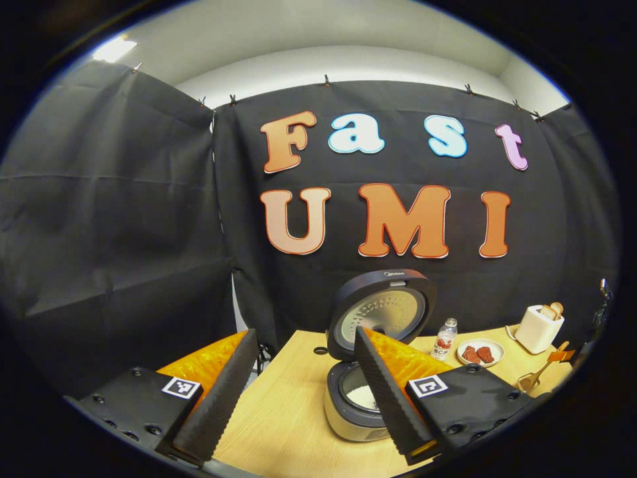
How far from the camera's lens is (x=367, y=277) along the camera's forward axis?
0.35m

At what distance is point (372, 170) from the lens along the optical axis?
2.573 feet

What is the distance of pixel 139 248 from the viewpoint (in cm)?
52.0

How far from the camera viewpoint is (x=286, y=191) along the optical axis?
887mm

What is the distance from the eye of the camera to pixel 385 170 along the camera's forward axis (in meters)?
0.77

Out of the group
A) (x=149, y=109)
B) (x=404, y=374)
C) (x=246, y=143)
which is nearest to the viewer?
(x=404, y=374)

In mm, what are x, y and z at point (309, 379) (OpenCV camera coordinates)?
(-17, 480, 510)

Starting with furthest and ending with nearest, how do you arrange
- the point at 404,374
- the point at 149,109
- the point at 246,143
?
the point at 246,143 → the point at 149,109 → the point at 404,374

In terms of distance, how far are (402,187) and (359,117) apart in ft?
1.32

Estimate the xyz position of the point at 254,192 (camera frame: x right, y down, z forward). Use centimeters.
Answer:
(-29.9, -25.3, 94.7)

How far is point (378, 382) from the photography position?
85mm

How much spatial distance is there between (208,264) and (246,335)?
2.737 ft

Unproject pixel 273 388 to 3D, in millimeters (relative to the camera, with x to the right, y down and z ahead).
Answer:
(-116, 481, 450)

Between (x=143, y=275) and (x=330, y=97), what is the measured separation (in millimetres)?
1153

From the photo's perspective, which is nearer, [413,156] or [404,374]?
[404,374]

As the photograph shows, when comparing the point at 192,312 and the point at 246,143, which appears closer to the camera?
the point at 192,312

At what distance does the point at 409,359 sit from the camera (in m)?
0.09

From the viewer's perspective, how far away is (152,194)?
59.0 cm

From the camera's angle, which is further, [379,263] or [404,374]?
[379,263]

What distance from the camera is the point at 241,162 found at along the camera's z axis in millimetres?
952

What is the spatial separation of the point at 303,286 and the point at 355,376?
1.888 ft

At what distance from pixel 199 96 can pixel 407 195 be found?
4.671 feet

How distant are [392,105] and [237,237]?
1.02 m
